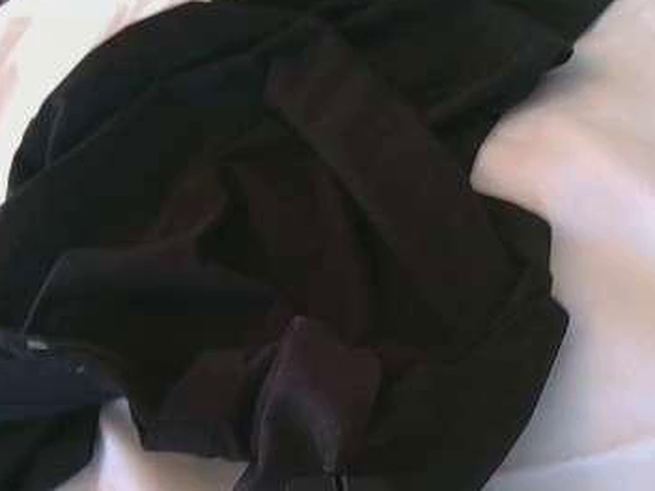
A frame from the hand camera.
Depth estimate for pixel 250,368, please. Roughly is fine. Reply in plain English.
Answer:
About 30 cm from the camera.
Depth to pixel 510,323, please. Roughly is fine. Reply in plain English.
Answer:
Around 29 cm.
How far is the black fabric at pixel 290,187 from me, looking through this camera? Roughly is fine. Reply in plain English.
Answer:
About 41 cm.
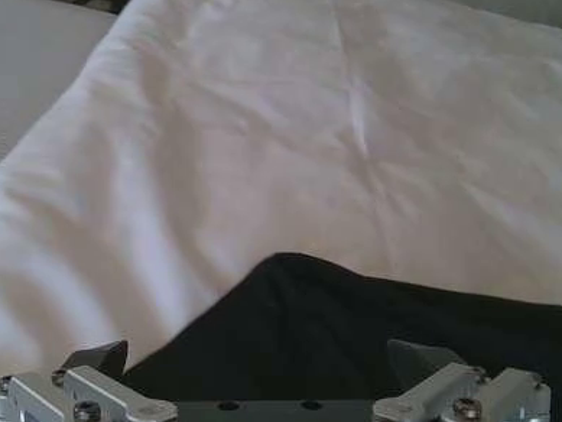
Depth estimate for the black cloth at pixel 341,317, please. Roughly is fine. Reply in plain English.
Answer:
About 34 cm from the camera.
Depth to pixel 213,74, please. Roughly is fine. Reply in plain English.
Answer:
Around 66 cm.
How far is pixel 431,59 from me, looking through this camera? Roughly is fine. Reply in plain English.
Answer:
About 86 cm.
